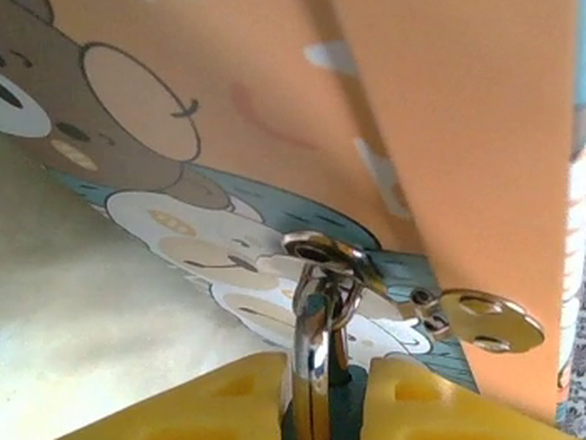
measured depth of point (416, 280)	81 mm
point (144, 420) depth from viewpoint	76 mm
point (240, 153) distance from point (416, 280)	29 mm
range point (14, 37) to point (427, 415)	58 mm
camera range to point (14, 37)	60 mm
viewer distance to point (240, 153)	66 mm
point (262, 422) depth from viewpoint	74 mm
